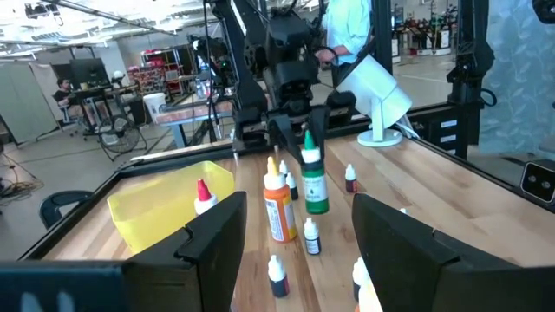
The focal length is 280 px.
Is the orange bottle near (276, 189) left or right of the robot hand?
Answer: left
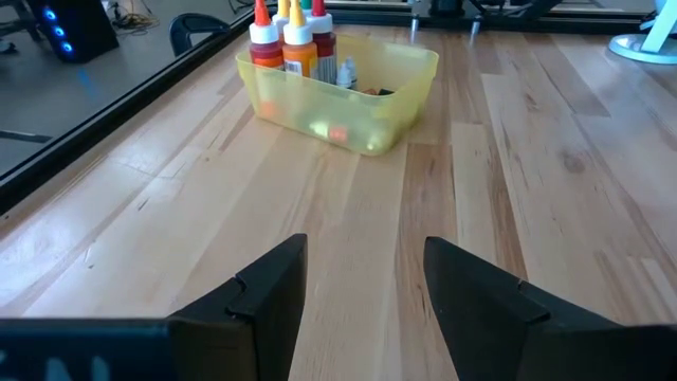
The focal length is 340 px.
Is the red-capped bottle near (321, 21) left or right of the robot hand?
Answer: left
